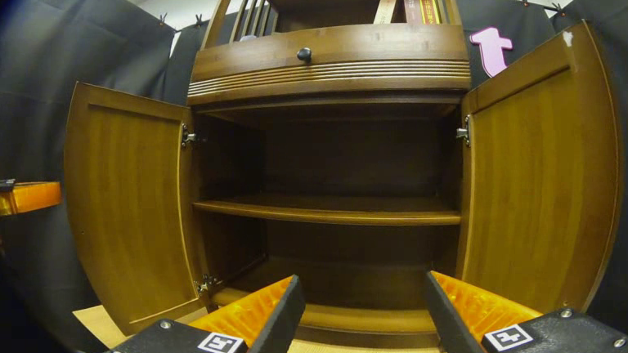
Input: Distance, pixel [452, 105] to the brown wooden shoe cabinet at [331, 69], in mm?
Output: 226 millimeters
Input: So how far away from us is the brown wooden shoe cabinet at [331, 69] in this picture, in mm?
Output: 420 millimeters
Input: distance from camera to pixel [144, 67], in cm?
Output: 100.4 centimeters
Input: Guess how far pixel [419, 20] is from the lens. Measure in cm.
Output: 49.7 centimeters
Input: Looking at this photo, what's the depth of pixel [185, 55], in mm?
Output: 1147 millimeters
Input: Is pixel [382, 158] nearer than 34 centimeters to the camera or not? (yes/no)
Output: no
